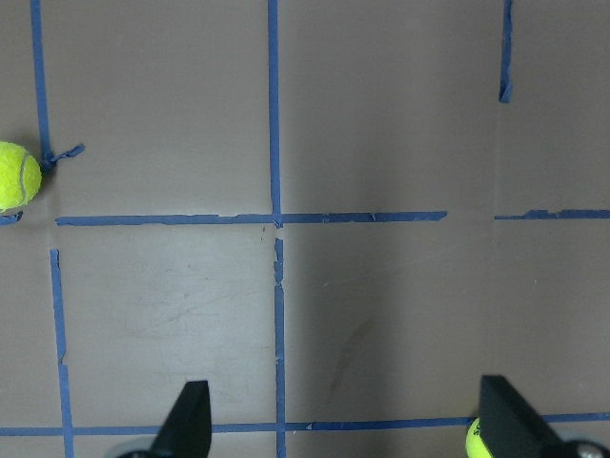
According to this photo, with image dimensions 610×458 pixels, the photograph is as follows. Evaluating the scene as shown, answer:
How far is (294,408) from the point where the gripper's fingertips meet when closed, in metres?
0.379

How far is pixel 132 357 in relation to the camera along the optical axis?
1.629 feet

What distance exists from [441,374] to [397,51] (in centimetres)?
36.1

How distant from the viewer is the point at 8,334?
0.490m

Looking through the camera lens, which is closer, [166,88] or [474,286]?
[166,88]

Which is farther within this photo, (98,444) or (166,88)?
(98,444)

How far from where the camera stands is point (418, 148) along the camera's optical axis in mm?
476

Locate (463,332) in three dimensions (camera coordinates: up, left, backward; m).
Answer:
(-0.115, -0.177, -0.502)

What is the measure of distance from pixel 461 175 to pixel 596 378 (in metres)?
0.289

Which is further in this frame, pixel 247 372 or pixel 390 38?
pixel 247 372

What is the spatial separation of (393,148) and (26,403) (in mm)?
501

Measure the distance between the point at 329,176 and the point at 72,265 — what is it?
296 millimetres

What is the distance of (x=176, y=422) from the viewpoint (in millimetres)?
119

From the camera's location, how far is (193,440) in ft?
0.412

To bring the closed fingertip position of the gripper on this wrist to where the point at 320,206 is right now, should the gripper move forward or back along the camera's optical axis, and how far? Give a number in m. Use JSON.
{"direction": "forward", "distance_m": 0.321}

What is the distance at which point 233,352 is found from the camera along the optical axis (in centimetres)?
49.9

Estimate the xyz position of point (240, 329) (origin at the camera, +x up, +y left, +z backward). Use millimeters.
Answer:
(-111, 75, -496)

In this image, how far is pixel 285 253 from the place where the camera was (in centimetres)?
48.7

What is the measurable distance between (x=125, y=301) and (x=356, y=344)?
0.263 m

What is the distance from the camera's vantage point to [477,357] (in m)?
0.506

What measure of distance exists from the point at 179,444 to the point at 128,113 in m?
0.424

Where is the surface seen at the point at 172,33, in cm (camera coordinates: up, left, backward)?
(20.3, 13.9, -45.5)

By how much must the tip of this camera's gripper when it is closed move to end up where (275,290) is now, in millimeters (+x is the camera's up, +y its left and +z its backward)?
(-9, 48, -331)

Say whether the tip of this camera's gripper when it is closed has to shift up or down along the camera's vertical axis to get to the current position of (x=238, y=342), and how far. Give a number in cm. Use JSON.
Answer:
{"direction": "down", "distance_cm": 6.8}

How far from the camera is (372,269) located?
1.611 ft
